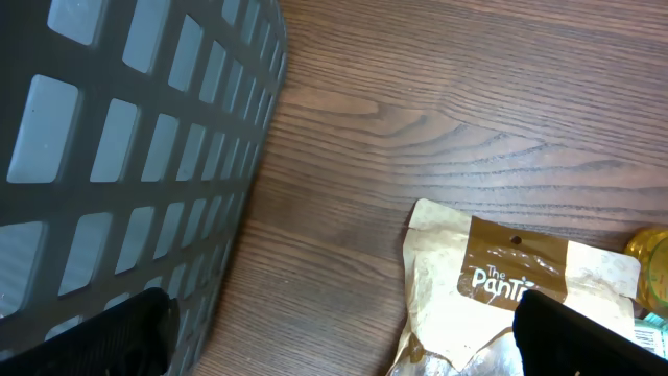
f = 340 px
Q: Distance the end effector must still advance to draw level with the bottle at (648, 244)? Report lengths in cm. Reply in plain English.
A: In the gripper's forward direction, the gap from the tips to the bottle at (648, 244) measures 12.0 cm.
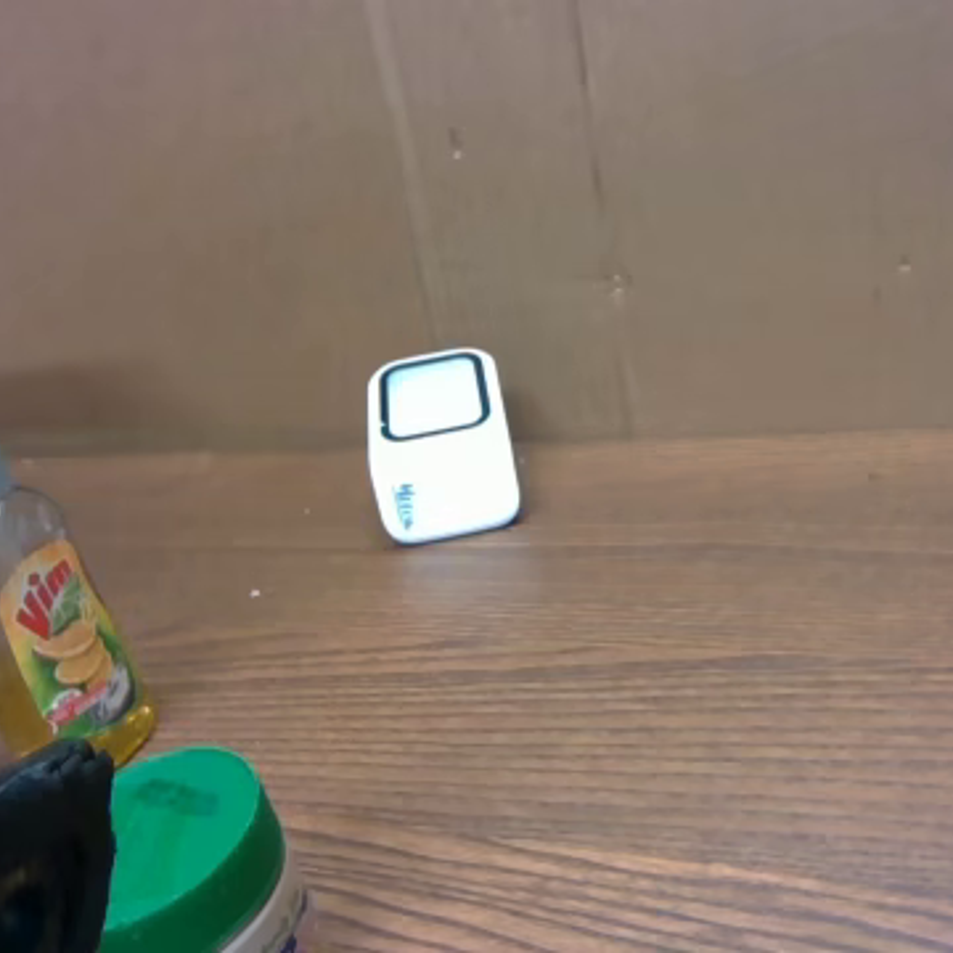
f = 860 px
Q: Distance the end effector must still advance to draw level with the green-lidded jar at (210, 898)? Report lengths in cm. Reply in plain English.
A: In the gripper's forward direction, the gap from the tips to the green-lidded jar at (210, 898) measures 8.6 cm.
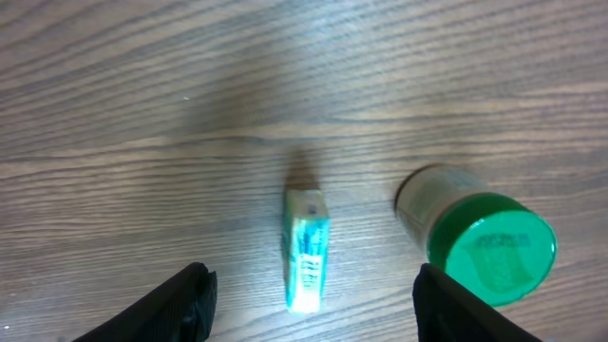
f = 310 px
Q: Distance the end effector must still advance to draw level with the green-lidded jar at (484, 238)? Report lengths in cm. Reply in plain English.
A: In the gripper's forward direction, the gap from the tips to the green-lidded jar at (484, 238) measures 6.7 cm.
